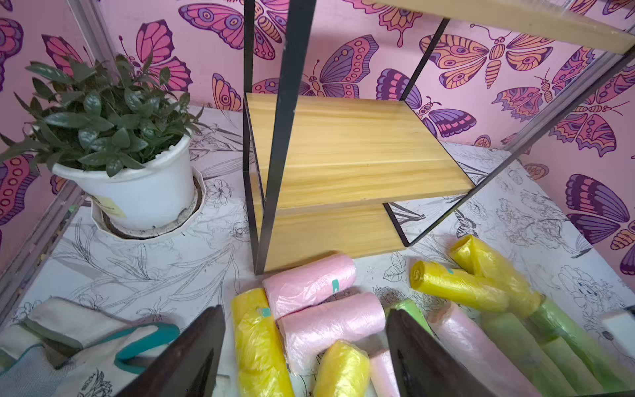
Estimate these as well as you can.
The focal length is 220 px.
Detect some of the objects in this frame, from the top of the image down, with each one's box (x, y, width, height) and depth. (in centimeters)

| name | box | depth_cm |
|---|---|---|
| wooden shelf rack | [243, 0, 392, 274] | 25.7 |
| green potted plant | [0, 55, 204, 176] | 22.1 |
| white flower pot | [53, 135, 142, 95] | 30.0 |
| white plant saucer | [91, 167, 116, 76] | 34.2 |
| yellow plastic bag roll | [449, 235, 92, 83] | 40.2 |
| pink plastic bag roll | [263, 254, 93, 66] | 30.4 |
| yellow plastic bag roll | [410, 261, 99, 51] | 36.1 |
| yellow plastic bag roll | [231, 288, 63, 109] | 24.2 |
| pink plastic bag roll | [278, 292, 108, 82] | 27.2 |
| pink plastic bag roll | [428, 302, 113, 95] | 31.6 |
| green plastic bag roll | [481, 313, 95, 84] | 33.9 |
| yellow plastic bag roll | [313, 340, 57, 57] | 25.8 |
| pink plastic bag roll | [370, 349, 30, 48] | 26.8 |

